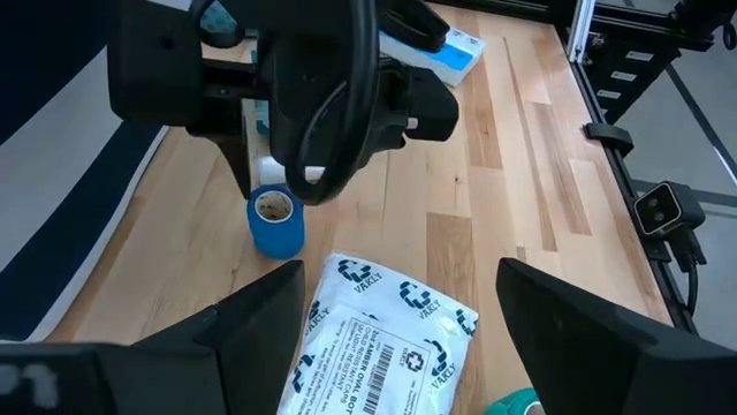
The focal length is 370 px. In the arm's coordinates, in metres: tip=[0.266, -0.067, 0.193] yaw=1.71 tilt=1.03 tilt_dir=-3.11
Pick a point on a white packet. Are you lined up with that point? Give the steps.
White packet: at (389, 330)
Where the gripper would land if lowered vertically: (346, 395)
Error right in the image ≈ 0.028 m
Error up in the image ≈ 0.043 m
Image right, in the arm's axes = (cos(yaw), sin(yaw)) = (cos(1.71), sin(1.71)) = (-0.139, 0.990)
Image up, in the arm's axes = (-sin(yaw), cos(yaw)) = (-0.990, -0.139)
Move = error right * image right + error up * image up = 0.028 * (-0.139, 0.990) + 0.043 * (-0.990, -0.139) = (-0.046, 0.022) m
New position = tip + move = (0.266, -0.067) + (-0.046, 0.022) = (0.220, -0.045) m
Length of the move = sqrt((-0.046)^2 + 0.022^2) = 0.051 m
Lined up (within 0.02 m)? 0.051 >= 0.02, so no
